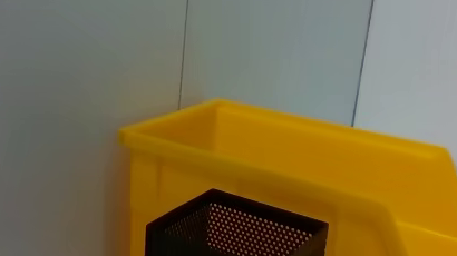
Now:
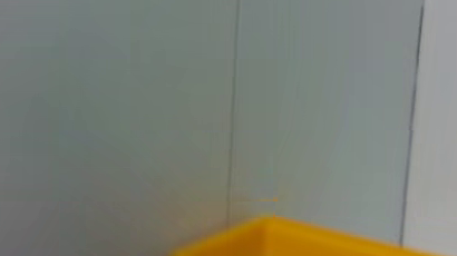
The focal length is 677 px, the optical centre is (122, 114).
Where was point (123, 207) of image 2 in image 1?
[69, 78]
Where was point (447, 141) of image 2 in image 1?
[403, 31]
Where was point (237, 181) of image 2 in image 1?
[190, 60]
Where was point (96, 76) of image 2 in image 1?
out of view
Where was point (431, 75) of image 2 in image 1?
out of view
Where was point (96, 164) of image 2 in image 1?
[39, 30]
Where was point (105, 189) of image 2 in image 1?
[49, 58]
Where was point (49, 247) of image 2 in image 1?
out of view
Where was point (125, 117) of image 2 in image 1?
out of view
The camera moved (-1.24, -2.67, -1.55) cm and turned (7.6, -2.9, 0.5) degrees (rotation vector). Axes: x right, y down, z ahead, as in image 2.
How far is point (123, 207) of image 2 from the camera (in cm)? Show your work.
Same point in image 1: (69, 78)
Lens distortion: small
With the camera's turn undone = (69, 78) rotated by (-7.6, 2.9, -0.5) degrees = (103, 168)
Shift in y = 168 − 207 = -39 px
Pixels from centre = 168 − 114 = 54 px
Depth = (focal length × move down − pixels from centre × move ahead) ÷ shift = (677 × (-2.67) − 54 × (-1.55)) ÷ (-39) = (-1807.59 − (-83.7)) ÷ (-39) = -1723.89 ÷ (-39) = 44.2 cm
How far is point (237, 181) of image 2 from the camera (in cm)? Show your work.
Same point in image 1: (190, 60)
Lens distortion: small
With the camera's turn undone = (190, 60) rotated by (-7.6, 2.9, -0.5) degrees = (225, 149)
Shift in y = 149 − 181 = -32 px
Pixels from centre = 149 − 114 = 35 px
Depth = (focal length × move down − pixels from centre × move ahead) ÷ shift = (677 × (-2.67) − 35 × (-1.55)) ÷ (-32) = (-1807.59 − (-54.25)) ÷ (-32) = -1753.34 ÷ (-32) = 54.8 cm
